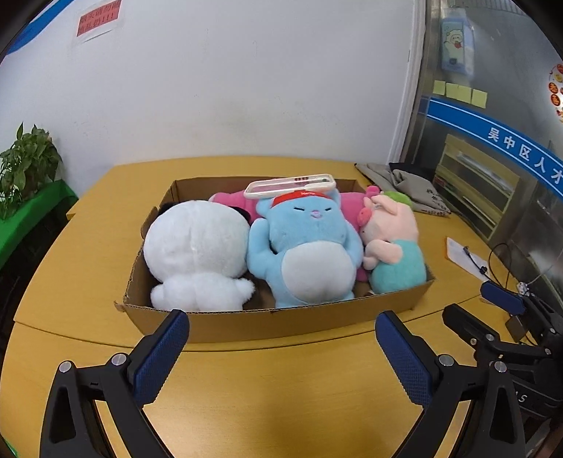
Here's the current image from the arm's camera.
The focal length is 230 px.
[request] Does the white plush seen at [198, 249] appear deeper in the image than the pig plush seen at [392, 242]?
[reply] no
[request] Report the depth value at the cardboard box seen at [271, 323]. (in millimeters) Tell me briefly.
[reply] The cardboard box seen at [271, 323] appears at a camera distance of 245 mm.
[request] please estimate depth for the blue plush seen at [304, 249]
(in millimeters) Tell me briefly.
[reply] The estimated depth of the blue plush seen at [304, 249] from the camera is 276 mm.
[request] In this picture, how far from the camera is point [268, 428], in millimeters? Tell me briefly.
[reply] Point [268, 428] sits 180 mm from the camera.
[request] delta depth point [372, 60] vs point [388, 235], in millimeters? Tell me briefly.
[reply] The difference in camera distance, point [372, 60] minus point [388, 235], is 400 mm.
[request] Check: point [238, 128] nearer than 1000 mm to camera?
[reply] yes
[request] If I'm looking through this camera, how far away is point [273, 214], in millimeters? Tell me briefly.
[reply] Measured from the camera, point [273, 214] is 308 mm away.
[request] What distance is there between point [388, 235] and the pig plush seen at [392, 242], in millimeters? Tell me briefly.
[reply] Between point [388, 235] and the pig plush seen at [392, 242], the distance is 11 mm.
